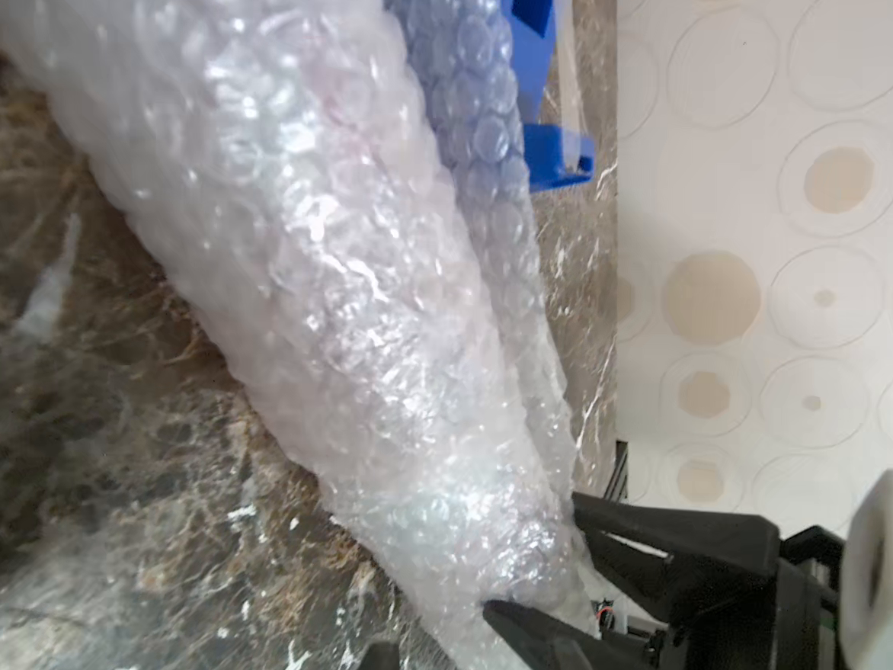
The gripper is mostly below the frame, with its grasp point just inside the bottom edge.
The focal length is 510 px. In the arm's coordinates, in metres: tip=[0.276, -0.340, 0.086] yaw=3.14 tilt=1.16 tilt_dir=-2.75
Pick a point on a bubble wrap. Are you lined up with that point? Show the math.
Bubble wrap: pixel (210, 45)
Where the gripper would land if lowered straight down: (201, 583)
Gap right in the picture ~ -0.028 m
Gap up in the picture ~ 0.095 m
Picture right, in the arm's axes = (cos(yaw), sin(yaw)) = (cos(3.14), sin(3.14)) = (-1.000, 0.002)
Picture up, in the arm's axes = (-sin(yaw), cos(yaw)) = (-0.002, -1.000)
Move = gap right * picture right + gap up * picture up = -0.028 * (-1.000, 0.002) + 0.095 * (-0.002, -1.000) = (0.028, -0.095) m
Goal = tip + move = (0.276, -0.340) + (0.028, -0.095) = (0.304, -0.435) m
Length of the move = sqrt(0.028**2 + (-0.095)**2) = 0.099 m
Lined up (within 0.02 m)? 0.099 >= 0.02, so no
